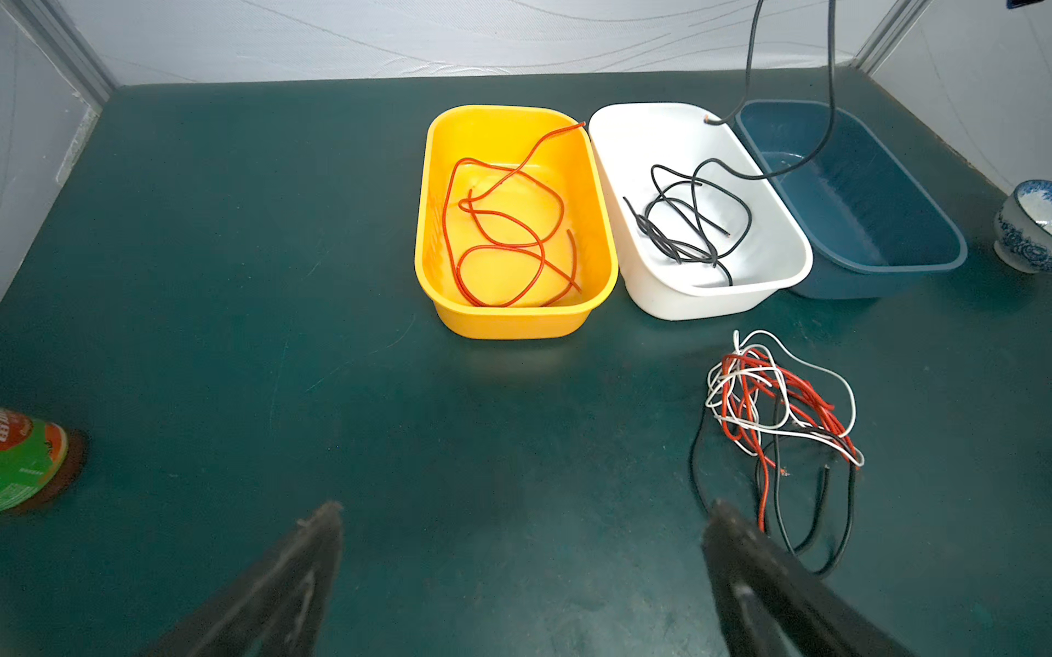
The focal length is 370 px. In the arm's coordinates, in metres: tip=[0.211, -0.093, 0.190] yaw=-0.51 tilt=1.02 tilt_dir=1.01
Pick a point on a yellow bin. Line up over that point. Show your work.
Yellow bin: at (491, 133)
Spot straight below the gripper: (494, 549)
Gap right in the picture ≈ -0.013 m
Gap up in the picture ≈ 0.372 m
Picture right, in the arm's axes = (cos(yaw), sin(yaw)) = (cos(-0.51), sin(-0.51)) = (0.873, -0.488)
Picture up, in the arm's axes = (-sin(yaw), cos(yaw)) = (0.488, 0.873)
Move = gap right × picture right + gap up × picture up = -0.013 × (0.873, -0.488) + 0.372 × (0.488, 0.873) = (0.170, 0.331) m
Target = tip + move = (0.211, -0.093) + (0.170, 0.331) = (0.381, 0.238) m
Distance to move = √(0.170² + 0.331²) = 0.372 m
Lined up already (within 0.02 m)? 0.372 ≥ 0.02, so no
